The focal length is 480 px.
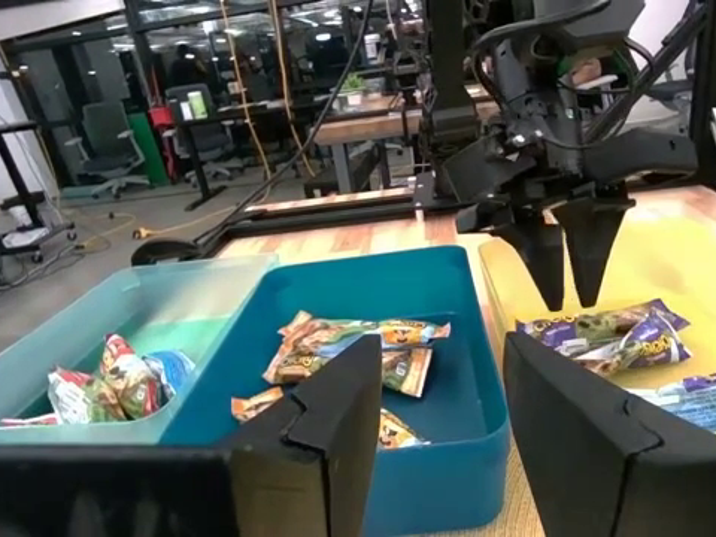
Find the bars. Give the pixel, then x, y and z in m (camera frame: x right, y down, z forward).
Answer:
(607, 331), at (0.183, 0.047, 0.337)

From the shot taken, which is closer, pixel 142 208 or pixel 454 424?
pixel 454 424

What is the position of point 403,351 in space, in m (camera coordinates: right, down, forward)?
(0.036, 0.065, 0.377)

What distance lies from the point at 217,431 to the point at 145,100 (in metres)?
4.805

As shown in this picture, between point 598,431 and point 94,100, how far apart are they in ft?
17.536

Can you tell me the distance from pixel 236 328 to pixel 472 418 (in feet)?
0.632

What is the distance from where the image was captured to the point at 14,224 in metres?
4.045

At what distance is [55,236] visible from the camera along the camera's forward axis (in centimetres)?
407.0

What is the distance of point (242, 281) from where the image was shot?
53.1 cm

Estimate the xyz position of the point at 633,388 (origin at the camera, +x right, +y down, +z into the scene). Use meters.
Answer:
(0.192, 0.084, 0.318)

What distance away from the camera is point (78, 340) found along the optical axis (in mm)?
480

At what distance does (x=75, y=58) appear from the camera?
448.4 cm

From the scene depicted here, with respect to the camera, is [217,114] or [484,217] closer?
[484,217]

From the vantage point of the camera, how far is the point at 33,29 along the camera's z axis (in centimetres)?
442.0

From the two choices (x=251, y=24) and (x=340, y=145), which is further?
(x=251, y=24)

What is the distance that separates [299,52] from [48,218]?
2.524 meters

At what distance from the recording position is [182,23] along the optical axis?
4233 mm

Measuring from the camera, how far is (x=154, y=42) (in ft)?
14.190
